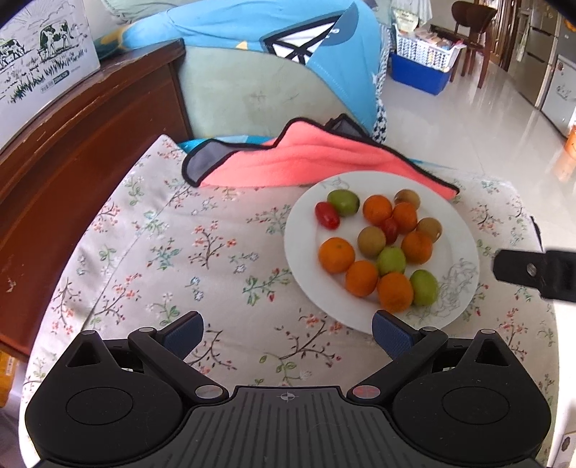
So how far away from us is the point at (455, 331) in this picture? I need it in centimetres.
It's 20 centimetres away.

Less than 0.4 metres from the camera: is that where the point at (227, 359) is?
yes

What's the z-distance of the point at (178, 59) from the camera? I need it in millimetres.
It's roughly 332 millimetres from the lens.

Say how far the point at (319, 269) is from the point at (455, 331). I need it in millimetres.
Best guess: 142 millimetres.

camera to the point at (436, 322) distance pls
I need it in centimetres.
Roughly 20 centimetres.

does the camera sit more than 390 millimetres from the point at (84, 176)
no

